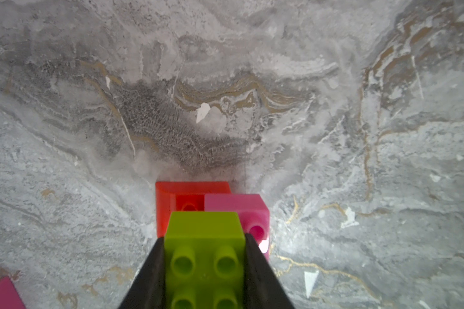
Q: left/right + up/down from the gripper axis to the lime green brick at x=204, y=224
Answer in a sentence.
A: Pointing the fingers straight at the lime green brick at x=204, y=224 calls for a shift of 0.0 cm to the left and 1.9 cm up.
